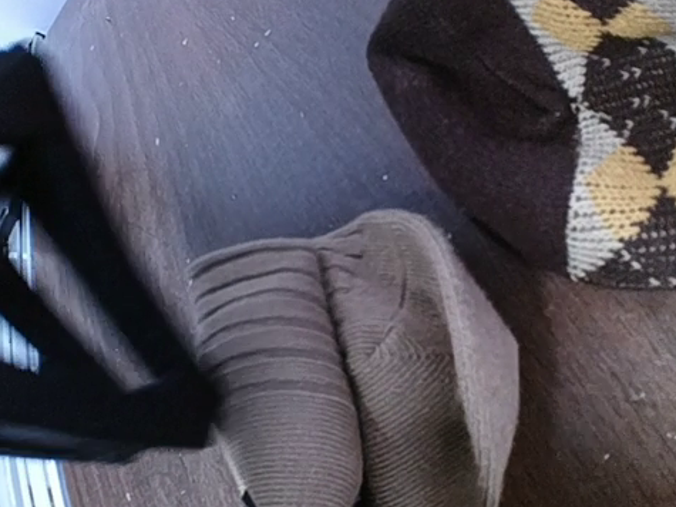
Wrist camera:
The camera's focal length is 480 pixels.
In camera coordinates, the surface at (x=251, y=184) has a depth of 12.6 cm.
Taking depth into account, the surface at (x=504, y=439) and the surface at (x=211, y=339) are 5.5 cm apart.
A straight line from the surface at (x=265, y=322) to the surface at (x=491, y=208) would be 4.4 cm long.
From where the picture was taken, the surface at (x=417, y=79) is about 7.9 cm away.
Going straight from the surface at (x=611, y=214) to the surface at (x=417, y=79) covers 3.9 cm.
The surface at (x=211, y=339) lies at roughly 8.8 cm from the camera.
